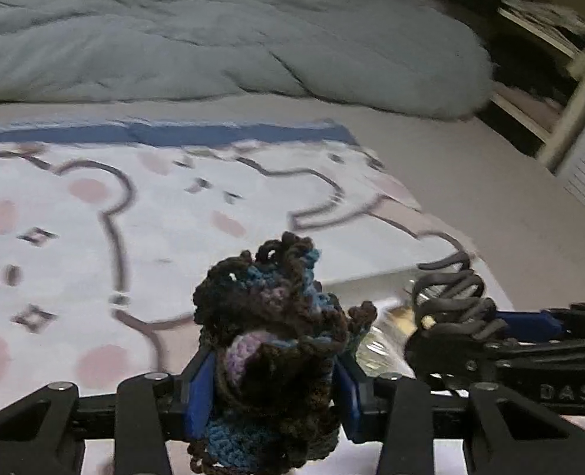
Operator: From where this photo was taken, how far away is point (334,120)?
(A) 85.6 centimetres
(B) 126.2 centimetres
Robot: A
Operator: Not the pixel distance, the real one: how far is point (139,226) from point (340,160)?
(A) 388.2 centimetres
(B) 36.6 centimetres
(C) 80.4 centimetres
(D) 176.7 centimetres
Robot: B
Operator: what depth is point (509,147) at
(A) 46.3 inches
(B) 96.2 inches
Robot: A
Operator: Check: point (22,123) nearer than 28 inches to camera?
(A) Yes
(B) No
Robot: A
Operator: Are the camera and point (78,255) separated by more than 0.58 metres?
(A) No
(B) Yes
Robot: A
